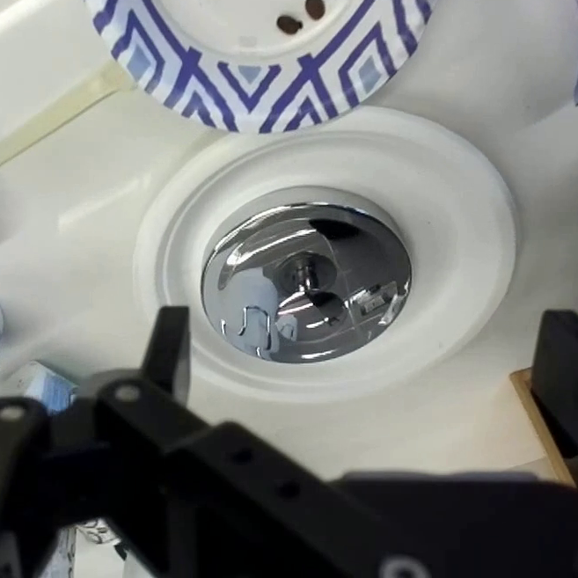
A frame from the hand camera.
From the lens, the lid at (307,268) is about 15 inches away.
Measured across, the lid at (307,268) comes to 5 inches.
